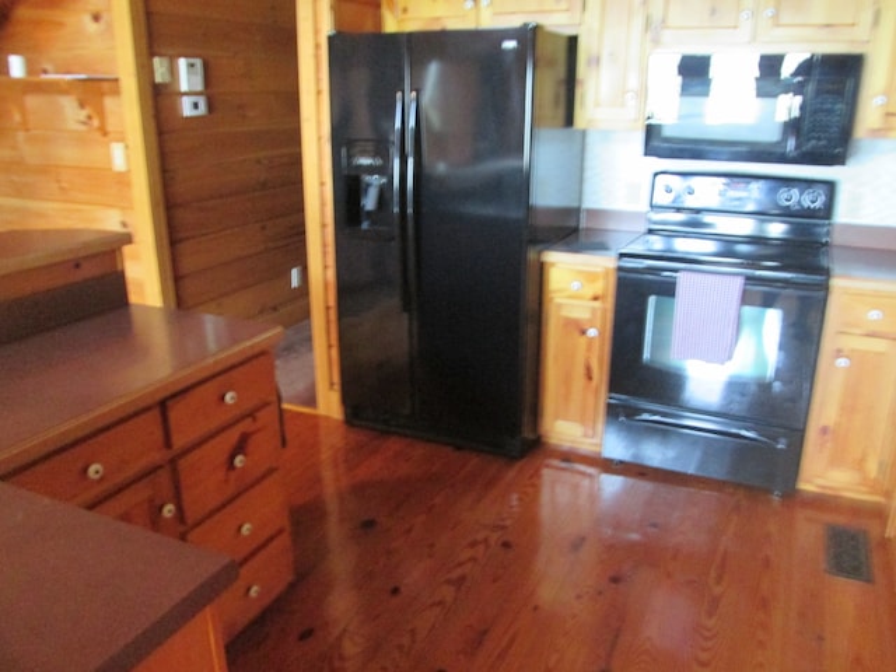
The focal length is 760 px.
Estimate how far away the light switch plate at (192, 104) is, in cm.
355.9
